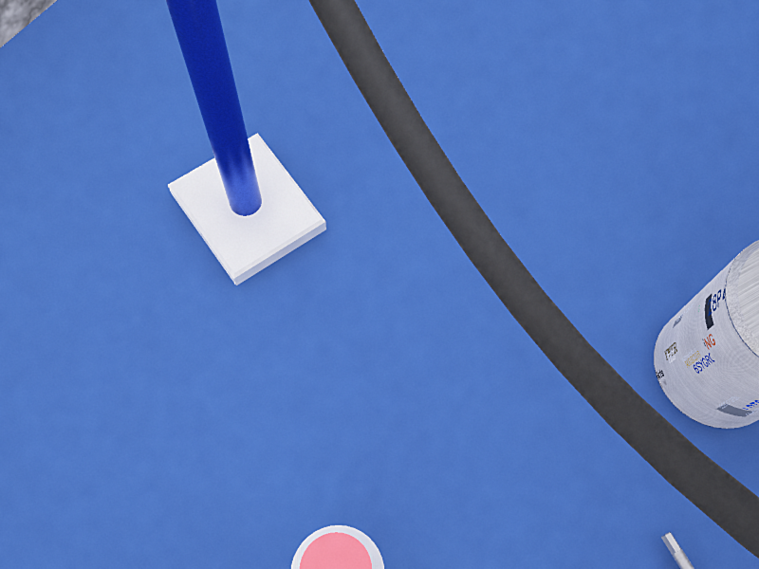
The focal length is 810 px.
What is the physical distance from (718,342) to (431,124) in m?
0.238

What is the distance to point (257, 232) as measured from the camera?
19.39 inches

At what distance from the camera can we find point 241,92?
21.60 inches

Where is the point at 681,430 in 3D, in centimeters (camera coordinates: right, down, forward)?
(17.4, 8.4, 46.8)

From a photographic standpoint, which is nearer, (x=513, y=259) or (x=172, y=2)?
(x=513, y=259)

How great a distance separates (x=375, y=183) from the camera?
52.4 cm

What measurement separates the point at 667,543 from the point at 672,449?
0.921ft

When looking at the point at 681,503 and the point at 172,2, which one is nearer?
the point at 172,2

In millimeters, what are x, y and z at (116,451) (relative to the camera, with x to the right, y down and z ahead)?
(-147, 94, 455)

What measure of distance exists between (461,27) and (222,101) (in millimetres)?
247

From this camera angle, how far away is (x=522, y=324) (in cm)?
21.2

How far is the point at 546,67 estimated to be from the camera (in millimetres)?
562

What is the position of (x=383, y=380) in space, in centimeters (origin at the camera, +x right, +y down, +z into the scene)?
(0.2, 5.6, 47.5)

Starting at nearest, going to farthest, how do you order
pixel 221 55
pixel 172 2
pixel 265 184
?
1. pixel 172 2
2. pixel 221 55
3. pixel 265 184

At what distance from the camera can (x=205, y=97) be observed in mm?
384

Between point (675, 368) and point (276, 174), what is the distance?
262mm

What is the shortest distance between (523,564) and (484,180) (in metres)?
0.236

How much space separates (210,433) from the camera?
1.510 ft

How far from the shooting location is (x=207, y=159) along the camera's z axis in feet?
1.733

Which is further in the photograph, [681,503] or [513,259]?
[681,503]

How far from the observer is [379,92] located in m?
0.212

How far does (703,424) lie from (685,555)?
0.247 feet

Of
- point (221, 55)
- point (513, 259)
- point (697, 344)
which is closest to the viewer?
point (513, 259)
